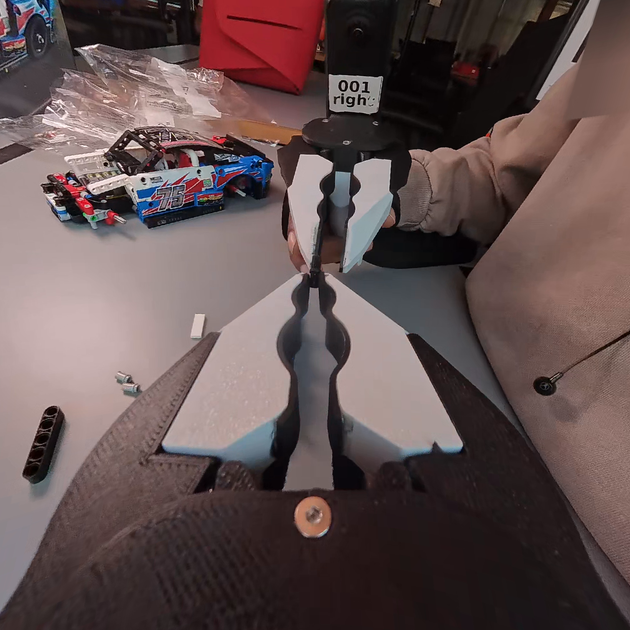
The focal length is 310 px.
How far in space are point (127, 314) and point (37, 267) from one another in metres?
0.102

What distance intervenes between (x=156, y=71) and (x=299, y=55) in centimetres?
48.3

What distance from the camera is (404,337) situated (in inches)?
3.74

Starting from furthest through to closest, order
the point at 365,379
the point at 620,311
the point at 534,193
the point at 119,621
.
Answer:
the point at 534,193, the point at 620,311, the point at 365,379, the point at 119,621

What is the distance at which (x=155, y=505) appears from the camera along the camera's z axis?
0.184 feet

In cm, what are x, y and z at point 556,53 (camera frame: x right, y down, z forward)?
(47.4, -51.2, 58.9)

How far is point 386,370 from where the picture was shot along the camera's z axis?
0.084m

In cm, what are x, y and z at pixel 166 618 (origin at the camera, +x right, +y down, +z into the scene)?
(-1.9, 3.9, 4.2)

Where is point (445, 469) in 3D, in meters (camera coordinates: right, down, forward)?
(0.026, 0.030, 0.062)

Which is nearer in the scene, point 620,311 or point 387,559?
point 387,559

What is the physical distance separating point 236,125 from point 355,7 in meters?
0.416

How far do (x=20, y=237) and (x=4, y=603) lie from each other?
29.0 cm

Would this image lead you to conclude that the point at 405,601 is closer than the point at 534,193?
Yes

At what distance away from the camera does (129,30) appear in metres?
1.094

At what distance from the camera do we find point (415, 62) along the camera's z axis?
343.0 centimetres

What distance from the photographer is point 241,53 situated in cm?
79.8

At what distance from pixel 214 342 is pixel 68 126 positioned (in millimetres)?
546

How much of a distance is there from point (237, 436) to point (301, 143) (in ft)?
0.735

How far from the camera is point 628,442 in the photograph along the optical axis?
0.558ft

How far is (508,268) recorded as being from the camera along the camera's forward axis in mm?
275

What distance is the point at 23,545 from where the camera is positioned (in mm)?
142

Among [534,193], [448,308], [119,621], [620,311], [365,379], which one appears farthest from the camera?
[448,308]

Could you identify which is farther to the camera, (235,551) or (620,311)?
(620,311)
